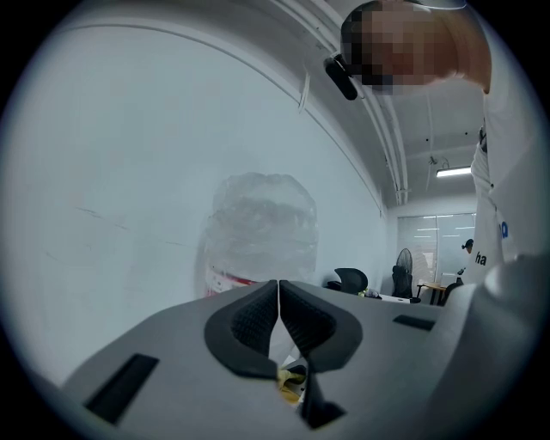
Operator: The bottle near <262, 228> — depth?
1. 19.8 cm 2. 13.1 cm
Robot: 1
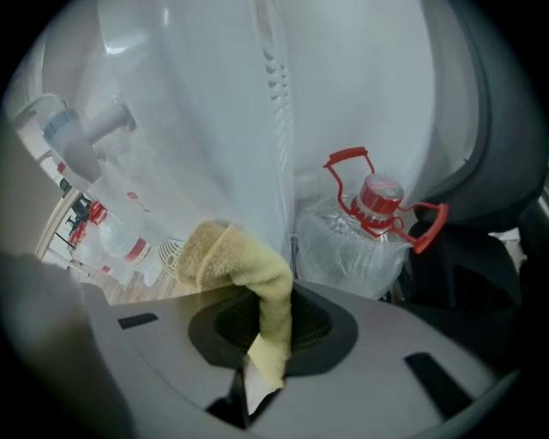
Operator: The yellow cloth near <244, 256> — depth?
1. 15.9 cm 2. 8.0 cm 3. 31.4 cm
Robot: 2
